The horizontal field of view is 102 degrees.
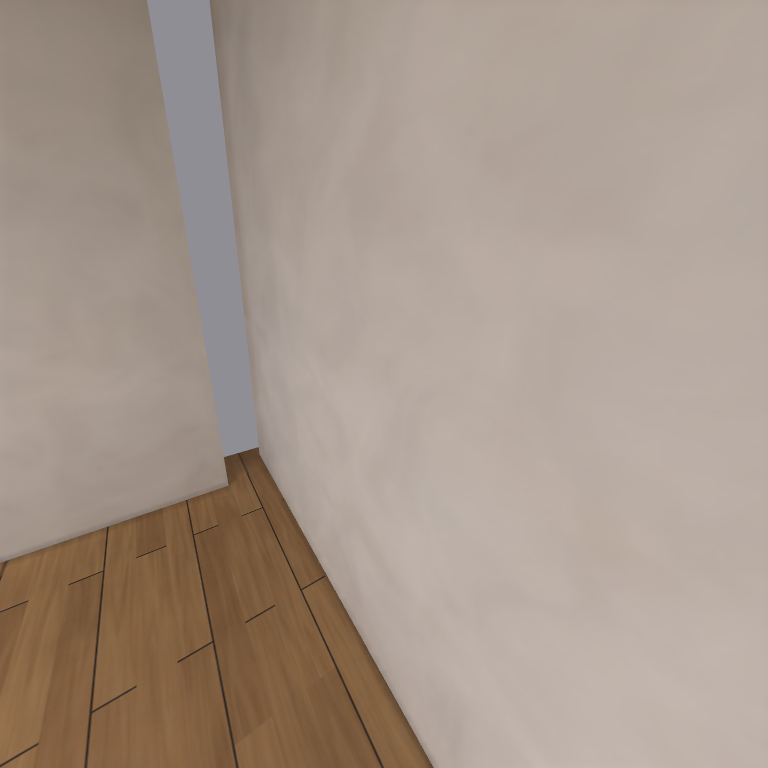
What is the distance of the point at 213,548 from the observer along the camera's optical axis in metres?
1.698

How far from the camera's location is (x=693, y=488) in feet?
1.194

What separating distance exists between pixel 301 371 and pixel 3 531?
1.703 m

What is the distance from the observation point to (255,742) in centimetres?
105.4

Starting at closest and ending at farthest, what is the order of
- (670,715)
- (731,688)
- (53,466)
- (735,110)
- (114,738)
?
(735,110) → (731,688) → (670,715) → (114,738) → (53,466)

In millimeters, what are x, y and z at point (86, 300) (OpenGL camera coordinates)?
(-1343, 377, -1384)

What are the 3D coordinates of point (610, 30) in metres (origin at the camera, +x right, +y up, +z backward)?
(0.258, 0.403, -0.349)

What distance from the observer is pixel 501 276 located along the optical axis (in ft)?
1.678

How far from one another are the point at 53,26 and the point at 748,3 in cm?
193.2

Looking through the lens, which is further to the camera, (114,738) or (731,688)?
(114,738)

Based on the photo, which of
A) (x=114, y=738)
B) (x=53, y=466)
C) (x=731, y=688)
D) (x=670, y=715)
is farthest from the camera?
(x=53, y=466)

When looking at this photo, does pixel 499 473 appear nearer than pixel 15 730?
Yes

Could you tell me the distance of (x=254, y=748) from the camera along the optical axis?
1.041m

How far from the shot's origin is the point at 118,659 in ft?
4.038

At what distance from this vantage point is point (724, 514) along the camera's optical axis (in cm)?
34.7

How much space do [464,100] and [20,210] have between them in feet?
5.556

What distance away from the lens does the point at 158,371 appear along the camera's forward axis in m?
1.646

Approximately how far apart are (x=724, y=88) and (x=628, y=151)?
0.251ft

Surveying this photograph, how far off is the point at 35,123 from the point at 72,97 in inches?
6.52

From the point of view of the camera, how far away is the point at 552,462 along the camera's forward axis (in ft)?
1.637

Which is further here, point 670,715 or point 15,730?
point 15,730

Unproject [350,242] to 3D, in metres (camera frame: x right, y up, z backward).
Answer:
(-0.094, 0.395, -0.856)

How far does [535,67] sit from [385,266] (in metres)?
0.416
